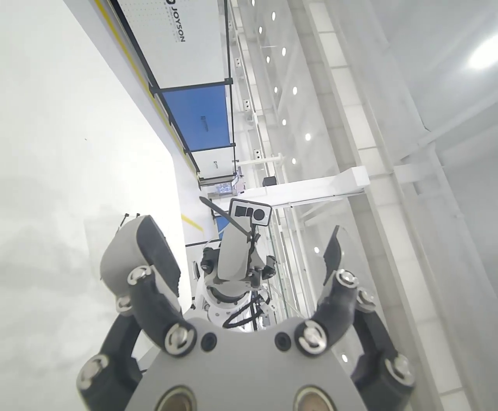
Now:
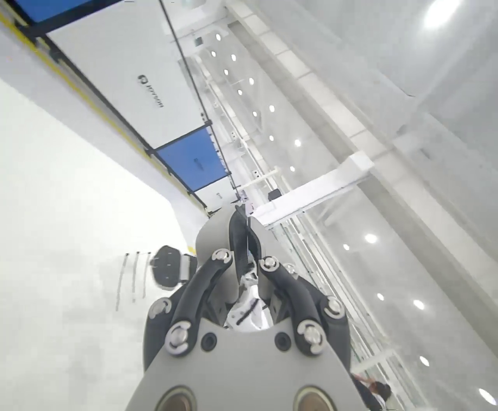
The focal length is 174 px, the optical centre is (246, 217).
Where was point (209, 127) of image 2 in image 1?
[228, 86]
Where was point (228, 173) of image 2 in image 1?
[233, 145]
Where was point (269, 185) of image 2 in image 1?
[266, 169]
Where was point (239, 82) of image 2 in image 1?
[271, 47]
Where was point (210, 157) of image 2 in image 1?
[219, 120]
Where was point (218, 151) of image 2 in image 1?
[229, 117]
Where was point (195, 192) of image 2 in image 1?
[192, 152]
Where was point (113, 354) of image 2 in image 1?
[88, 331]
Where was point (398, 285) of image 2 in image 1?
hidden
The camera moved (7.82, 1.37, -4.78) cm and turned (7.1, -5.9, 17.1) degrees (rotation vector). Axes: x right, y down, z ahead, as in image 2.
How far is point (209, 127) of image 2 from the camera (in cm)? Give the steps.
Match in image 1: (228, 86)
Lens distortion: small
Without the rotation = (228, 86) rotated by (-7.1, 5.9, -17.1) degrees = (215, 126)
Parallax in x = 215 − 209 = 6 px, too small to triangulate
Estimated depth ≈ 262.2 cm
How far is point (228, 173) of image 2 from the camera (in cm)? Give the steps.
Match in image 1: (233, 145)
Lens distortion: small
Without the rotation = (233, 145) rotated by (-7.1, 5.9, -17.1) degrees = (234, 173)
Parallax in x = 234 − 228 = 6 px, too small to triangulate
Estimated depth ≈ 368.9 cm
